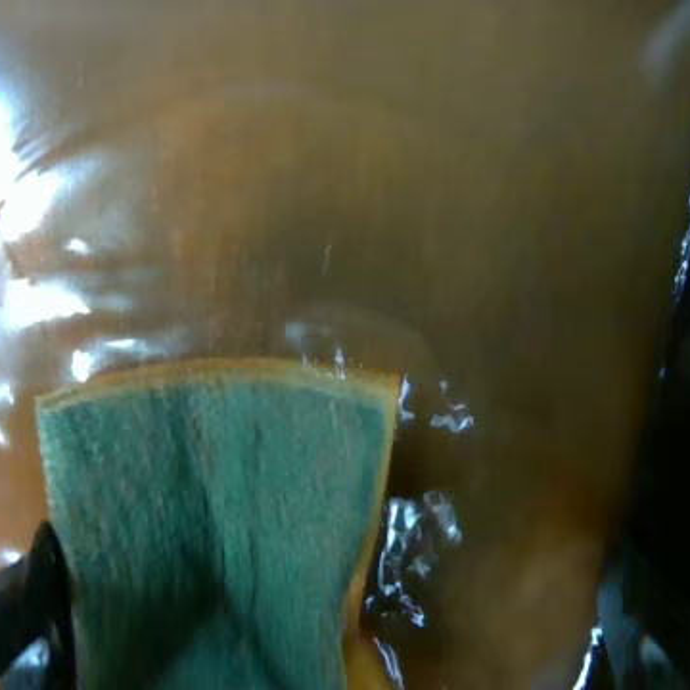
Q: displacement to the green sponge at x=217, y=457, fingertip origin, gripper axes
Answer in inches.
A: Approximately 0.8 inches left, 0.6 inches up and 0.3 inches forward.
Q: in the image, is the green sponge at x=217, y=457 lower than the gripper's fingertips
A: No.
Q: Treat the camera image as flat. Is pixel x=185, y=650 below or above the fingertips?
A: In the camera image, pixel x=185, y=650 is below the fingertips.
